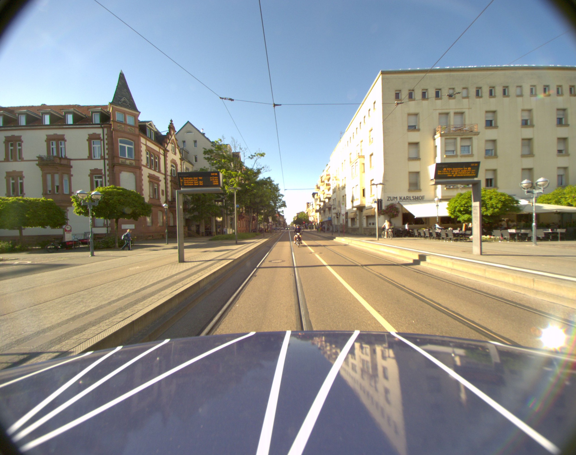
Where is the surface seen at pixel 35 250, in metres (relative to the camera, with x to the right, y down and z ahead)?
(-22.41, 1.79, 17.89)

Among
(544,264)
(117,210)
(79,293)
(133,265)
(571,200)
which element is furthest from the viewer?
(571,200)

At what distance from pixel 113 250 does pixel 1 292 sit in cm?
1273

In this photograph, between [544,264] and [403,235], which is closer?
[544,264]

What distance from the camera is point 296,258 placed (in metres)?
10.4

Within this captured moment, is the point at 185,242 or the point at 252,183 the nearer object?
the point at 185,242

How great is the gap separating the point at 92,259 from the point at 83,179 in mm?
18592

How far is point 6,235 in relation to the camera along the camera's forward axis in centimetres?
2336

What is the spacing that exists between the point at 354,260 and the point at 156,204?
94.6 ft

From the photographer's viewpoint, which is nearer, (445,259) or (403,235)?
(445,259)

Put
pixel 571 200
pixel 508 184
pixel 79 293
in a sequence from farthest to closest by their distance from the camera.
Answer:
pixel 508 184
pixel 571 200
pixel 79 293

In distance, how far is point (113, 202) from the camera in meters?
15.2

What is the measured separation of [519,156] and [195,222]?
47150mm

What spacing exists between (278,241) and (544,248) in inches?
760

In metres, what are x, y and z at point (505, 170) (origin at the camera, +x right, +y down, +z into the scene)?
(24.18, -6.64, 22.59)

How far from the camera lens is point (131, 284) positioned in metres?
5.46

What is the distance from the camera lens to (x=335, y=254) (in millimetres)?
11992

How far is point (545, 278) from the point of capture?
4741 millimetres

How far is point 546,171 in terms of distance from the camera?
74.1 feet

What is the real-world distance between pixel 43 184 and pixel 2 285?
26.0 m

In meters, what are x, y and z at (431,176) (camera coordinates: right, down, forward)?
(5.39, -1.99, 7.65)

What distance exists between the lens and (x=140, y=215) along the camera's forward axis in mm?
19153

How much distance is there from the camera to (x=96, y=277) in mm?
6795
